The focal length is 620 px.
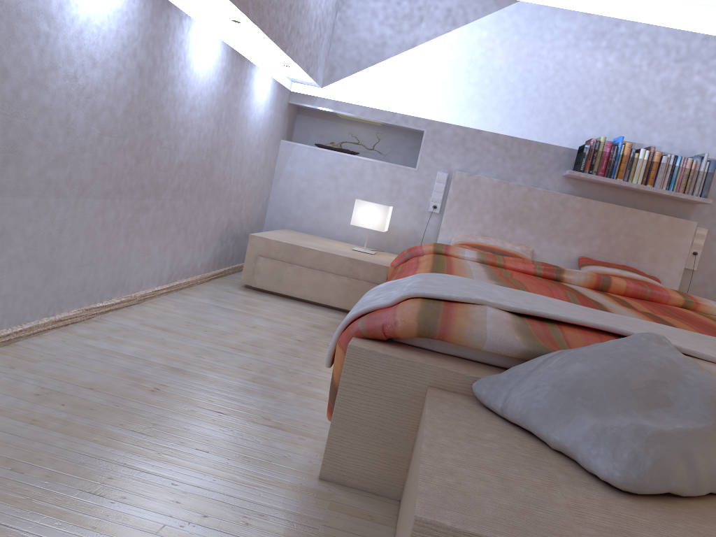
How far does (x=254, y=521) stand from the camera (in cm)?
132

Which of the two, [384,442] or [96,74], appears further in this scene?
[96,74]

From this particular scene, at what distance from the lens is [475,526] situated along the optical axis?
881mm

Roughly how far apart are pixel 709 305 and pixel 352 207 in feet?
7.79

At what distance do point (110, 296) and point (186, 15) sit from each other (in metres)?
1.26

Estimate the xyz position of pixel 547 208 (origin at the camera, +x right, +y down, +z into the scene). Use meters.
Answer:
(1.30, -0.41, 4.25)

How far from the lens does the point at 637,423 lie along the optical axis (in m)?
1.19

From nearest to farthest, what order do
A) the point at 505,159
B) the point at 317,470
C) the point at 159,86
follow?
the point at 317,470 → the point at 159,86 → the point at 505,159

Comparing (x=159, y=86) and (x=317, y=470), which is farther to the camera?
(x=159, y=86)

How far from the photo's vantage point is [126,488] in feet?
4.39

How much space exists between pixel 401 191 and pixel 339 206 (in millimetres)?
463

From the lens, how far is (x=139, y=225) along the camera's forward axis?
273 cm

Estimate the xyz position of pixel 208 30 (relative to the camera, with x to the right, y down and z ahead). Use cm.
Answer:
(-71, -113, 295)

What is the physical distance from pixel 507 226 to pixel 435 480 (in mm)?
3479

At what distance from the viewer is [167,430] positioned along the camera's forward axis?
1.65 metres

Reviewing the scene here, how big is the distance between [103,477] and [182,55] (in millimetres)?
1995

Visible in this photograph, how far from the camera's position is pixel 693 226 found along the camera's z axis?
13.5 feet

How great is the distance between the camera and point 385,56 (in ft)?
14.4

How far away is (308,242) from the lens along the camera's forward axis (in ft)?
12.8

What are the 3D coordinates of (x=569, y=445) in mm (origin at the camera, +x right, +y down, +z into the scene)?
(409, 343, 1200)

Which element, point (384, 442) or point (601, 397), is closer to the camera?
point (601, 397)

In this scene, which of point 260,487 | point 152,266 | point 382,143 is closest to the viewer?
point 260,487

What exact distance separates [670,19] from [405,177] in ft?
6.68
